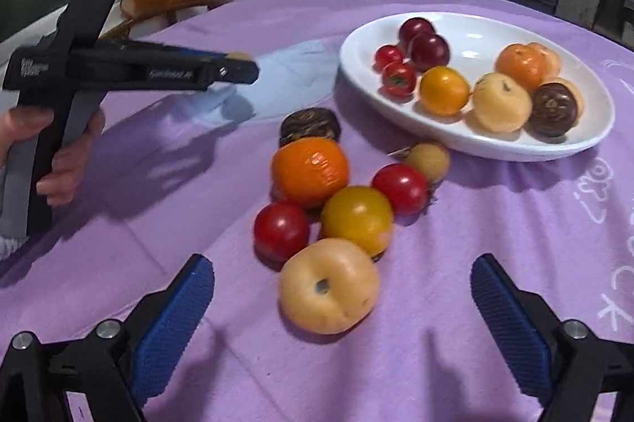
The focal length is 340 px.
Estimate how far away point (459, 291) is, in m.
0.164
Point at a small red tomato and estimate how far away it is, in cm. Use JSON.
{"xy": [403, 185], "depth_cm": 18.7}
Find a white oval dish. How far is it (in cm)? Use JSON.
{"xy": [475, 39], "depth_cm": 36.5}
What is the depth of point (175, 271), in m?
0.178
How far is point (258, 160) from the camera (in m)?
0.247
